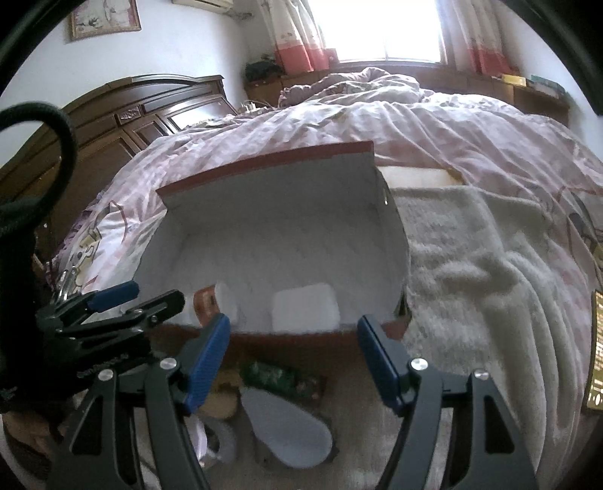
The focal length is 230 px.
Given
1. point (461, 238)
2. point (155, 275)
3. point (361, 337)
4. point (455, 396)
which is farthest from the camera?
point (155, 275)

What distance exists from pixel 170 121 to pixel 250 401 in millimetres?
1460

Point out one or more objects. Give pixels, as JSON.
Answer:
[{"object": "dark tag", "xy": [596, 358]}]

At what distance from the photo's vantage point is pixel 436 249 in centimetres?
19.8

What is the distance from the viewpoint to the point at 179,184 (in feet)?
0.83

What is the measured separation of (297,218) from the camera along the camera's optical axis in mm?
277

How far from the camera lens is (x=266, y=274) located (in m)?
0.24

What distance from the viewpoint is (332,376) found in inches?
6.25

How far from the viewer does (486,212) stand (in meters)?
0.19

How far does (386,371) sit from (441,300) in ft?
0.44

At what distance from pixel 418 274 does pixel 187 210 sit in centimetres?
28.8

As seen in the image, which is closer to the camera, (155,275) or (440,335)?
(440,335)

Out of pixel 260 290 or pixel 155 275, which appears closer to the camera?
pixel 260 290

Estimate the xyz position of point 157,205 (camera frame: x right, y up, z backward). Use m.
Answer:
(-0.345, 0.135, -0.513)

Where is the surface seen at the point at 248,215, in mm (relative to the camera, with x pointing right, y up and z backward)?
(-54, 54, -289)

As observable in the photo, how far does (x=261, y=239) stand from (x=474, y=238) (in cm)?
24.3

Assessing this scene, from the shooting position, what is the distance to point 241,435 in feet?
0.47

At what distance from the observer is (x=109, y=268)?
35.9cm
